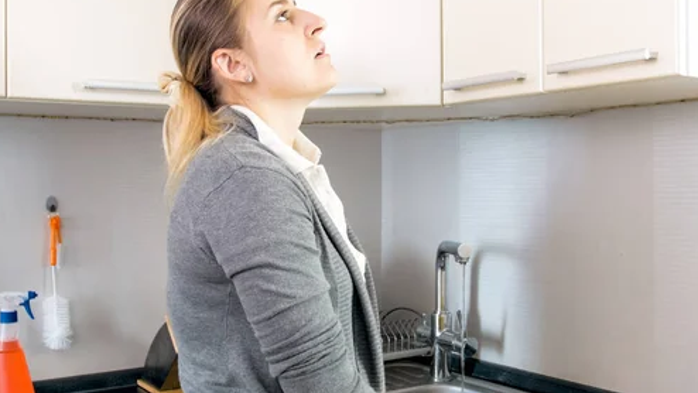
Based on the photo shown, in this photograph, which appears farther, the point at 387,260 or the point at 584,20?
the point at 387,260

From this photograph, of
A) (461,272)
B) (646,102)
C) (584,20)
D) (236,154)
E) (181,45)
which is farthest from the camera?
(461,272)

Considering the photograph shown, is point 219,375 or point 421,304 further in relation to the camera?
point 421,304

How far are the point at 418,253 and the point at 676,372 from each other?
0.76 meters

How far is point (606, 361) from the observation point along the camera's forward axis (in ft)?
5.63

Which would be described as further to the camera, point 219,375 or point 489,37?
point 489,37

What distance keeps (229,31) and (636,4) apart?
60 centimetres

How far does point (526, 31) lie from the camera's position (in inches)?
56.0

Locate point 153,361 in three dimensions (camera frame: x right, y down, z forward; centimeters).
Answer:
(-43, 36, 188)

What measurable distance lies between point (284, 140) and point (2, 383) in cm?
92

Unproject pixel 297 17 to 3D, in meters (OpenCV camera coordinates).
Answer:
(-0.07, -0.24, 1.16)

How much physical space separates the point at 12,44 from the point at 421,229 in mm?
1092

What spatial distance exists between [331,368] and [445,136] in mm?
1265

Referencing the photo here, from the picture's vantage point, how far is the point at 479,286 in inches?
78.6

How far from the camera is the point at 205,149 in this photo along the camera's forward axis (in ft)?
3.15

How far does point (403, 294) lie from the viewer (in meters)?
2.22

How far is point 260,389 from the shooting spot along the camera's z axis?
3.09ft

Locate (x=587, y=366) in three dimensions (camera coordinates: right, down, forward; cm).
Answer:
(49, 35, 176)

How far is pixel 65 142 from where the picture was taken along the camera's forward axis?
6.14 feet

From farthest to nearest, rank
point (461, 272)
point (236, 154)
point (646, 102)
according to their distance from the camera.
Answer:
1. point (461, 272)
2. point (646, 102)
3. point (236, 154)

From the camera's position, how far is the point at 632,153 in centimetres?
166

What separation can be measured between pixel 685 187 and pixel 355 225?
2.99ft

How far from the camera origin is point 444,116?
187cm
